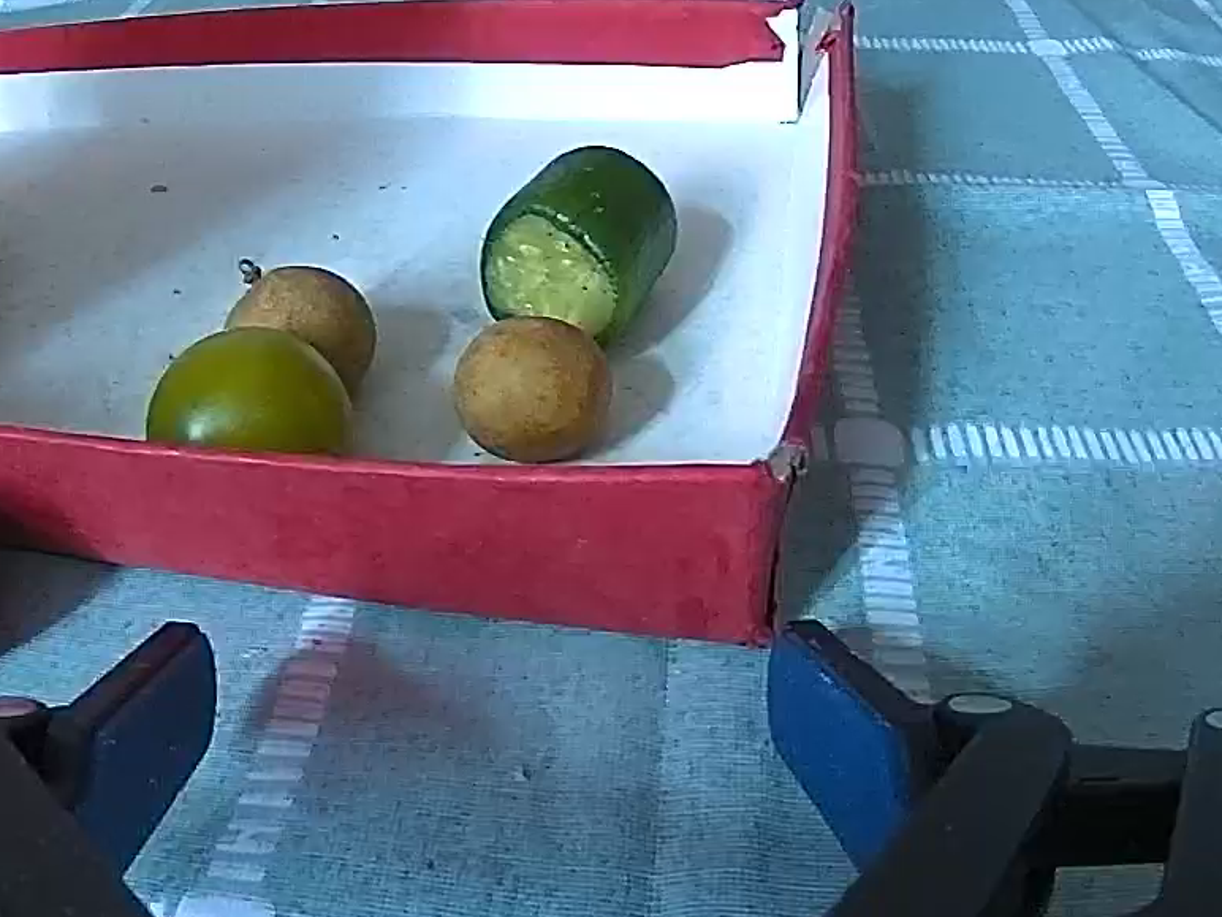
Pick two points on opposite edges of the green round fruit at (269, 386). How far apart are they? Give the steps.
Actual span ≈ 3.2 cm
Edge pixels: (160, 377), (351, 393)
Span in the image = √((351 - 160)² + (393 - 377)²) = 192 px
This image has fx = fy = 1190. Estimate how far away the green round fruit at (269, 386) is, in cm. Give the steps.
Depth = focal length · actual span / span in the image = 1190 · 3.2 / 192 = 19.8 cm
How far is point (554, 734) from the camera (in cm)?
16.0
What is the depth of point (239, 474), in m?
0.164
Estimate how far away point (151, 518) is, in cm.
17.8
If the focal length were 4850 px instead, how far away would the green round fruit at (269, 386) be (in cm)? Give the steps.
Depth = focal length · actual span / span in the image = 4850 · 3.2 / 192 = 80.8 cm
